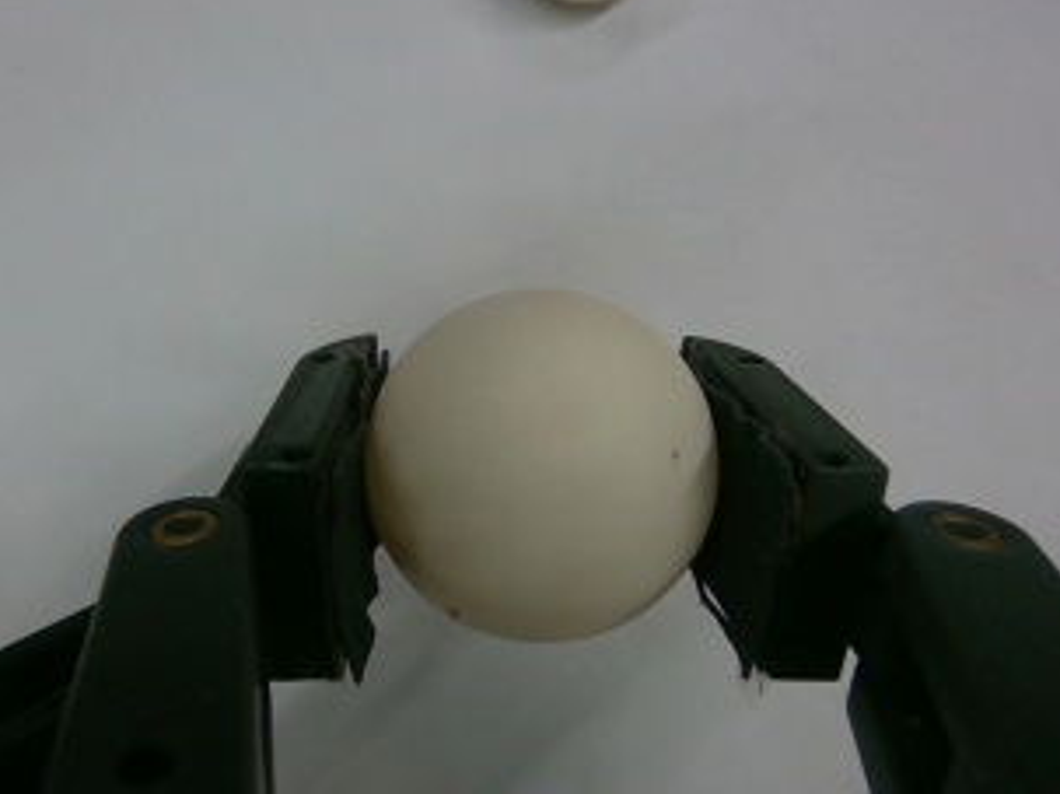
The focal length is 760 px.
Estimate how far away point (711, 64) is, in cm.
19.9
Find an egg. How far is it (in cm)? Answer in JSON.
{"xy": [543, 463], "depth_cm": 7.6}
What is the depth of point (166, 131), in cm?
18.3
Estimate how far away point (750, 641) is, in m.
0.08
